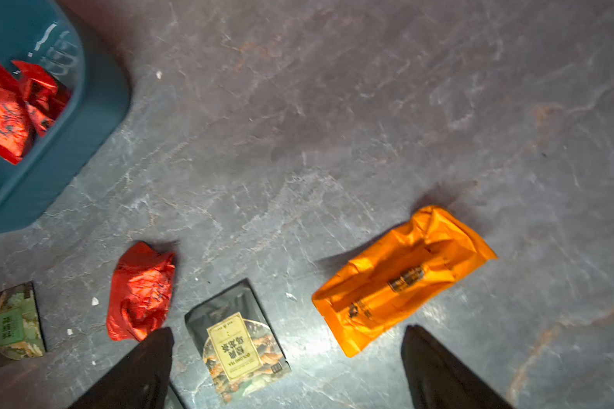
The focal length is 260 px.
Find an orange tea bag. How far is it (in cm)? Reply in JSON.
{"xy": [429, 252], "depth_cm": 20.2}
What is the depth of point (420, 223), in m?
0.21
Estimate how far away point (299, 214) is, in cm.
24.4
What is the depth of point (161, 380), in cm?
8.9
